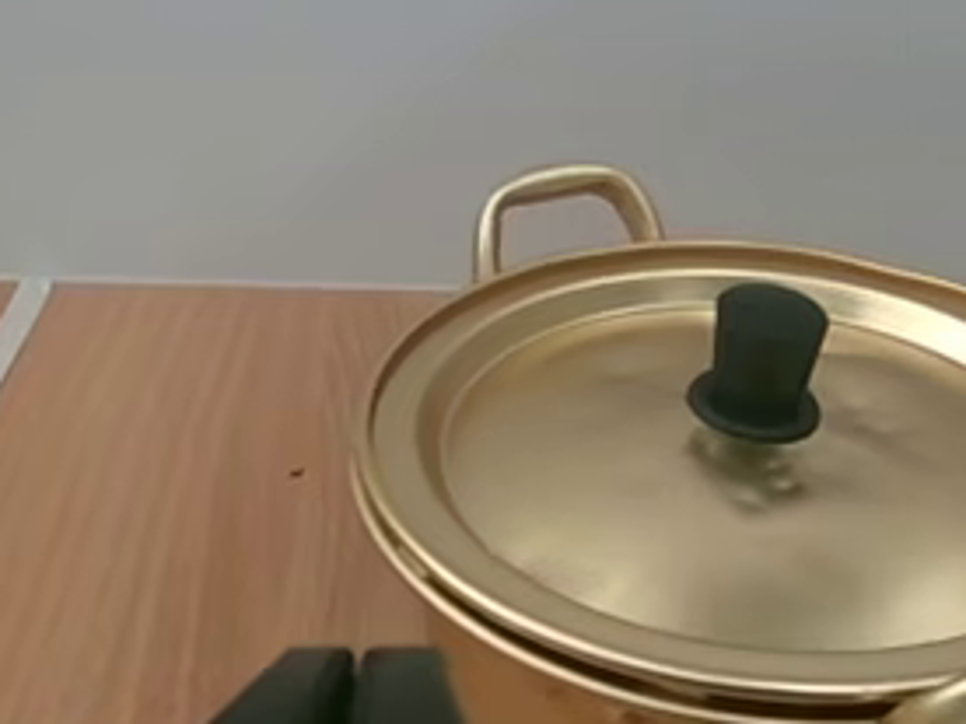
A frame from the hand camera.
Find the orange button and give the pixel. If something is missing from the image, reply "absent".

absent

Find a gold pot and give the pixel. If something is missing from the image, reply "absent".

(768, 603)

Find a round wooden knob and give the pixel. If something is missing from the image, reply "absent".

absent

